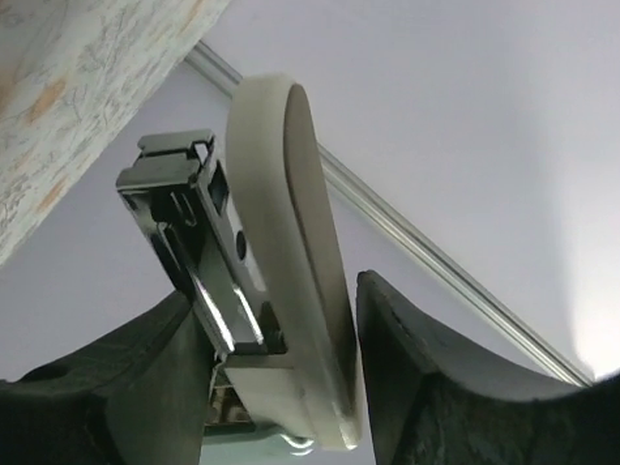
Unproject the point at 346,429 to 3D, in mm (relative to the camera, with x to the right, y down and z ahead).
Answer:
(9, 48, 128)

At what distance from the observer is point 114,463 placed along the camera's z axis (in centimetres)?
6.1

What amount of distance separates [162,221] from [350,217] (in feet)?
2.216

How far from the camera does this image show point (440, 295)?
83.1cm

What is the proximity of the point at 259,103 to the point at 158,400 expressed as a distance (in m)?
0.048

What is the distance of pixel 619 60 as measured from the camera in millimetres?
500

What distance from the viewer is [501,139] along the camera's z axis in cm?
62.1

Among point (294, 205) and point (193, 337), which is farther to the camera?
point (193, 337)

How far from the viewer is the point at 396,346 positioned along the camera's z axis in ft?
0.290

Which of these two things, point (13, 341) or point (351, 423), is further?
point (13, 341)

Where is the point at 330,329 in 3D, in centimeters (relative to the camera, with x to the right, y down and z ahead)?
(0.4, 2.0, 10.7)

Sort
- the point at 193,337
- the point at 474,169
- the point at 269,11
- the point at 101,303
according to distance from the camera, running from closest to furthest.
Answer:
the point at 193,337, the point at 101,303, the point at 269,11, the point at 474,169

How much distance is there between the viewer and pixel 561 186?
0.636 meters

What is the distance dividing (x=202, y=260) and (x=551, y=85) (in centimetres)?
55.1

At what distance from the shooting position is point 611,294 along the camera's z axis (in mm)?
735

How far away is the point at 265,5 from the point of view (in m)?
0.606

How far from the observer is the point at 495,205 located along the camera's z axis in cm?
70.4

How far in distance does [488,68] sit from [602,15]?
0.117 metres

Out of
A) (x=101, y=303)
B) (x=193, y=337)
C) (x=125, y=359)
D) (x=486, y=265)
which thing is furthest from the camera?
(x=486, y=265)

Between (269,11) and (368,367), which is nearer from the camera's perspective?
(368,367)

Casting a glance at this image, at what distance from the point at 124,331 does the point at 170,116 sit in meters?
0.587

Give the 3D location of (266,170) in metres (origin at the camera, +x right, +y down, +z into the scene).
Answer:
(-0.007, -0.010, 0.078)

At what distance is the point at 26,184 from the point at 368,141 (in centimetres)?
52.8
